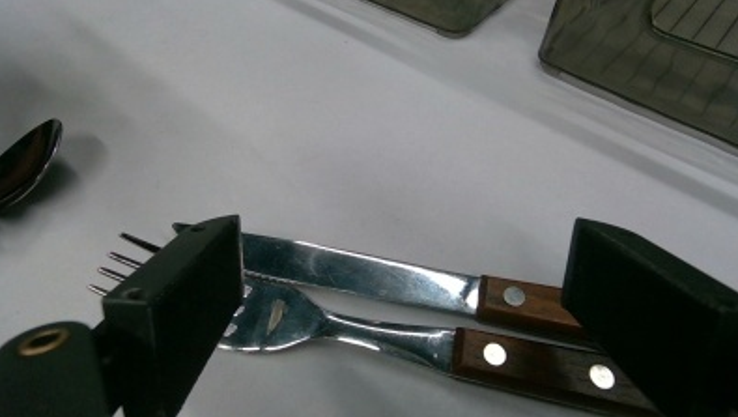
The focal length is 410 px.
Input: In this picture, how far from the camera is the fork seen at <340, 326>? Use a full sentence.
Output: In this image, the depth of the fork seen at <340, 326> is roughly 12.2 cm.
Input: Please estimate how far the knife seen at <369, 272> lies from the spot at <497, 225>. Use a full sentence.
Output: From the knife seen at <369, 272> to the spot at <497, 225> it is 4.8 cm.
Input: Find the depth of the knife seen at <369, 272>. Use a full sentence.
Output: In camera coordinates, the knife seen at <369, 272> has a depth of 13.1 cm.
